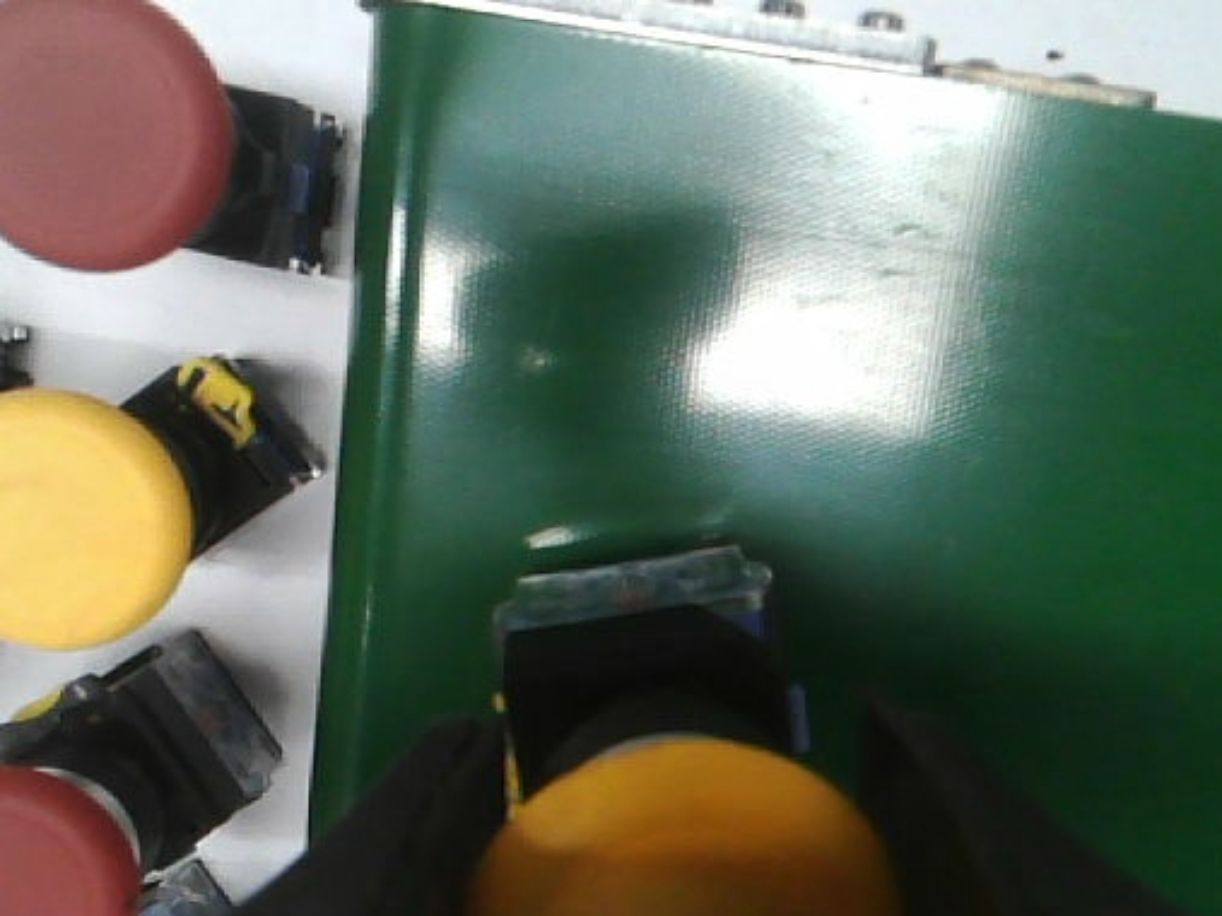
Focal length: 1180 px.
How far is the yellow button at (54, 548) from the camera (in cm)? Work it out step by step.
Physical span ~ 3.7 cm
Endpoints: (54, 391), (54, 647)
Span in pixels = 647 - 391 = 256 px
Distance from the camera = focal length * physical span / span in pixels = 1180 * 3.7 / 256 = 17.1 cm
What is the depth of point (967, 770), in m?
0.107
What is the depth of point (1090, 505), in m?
0.178
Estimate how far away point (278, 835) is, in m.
0.253
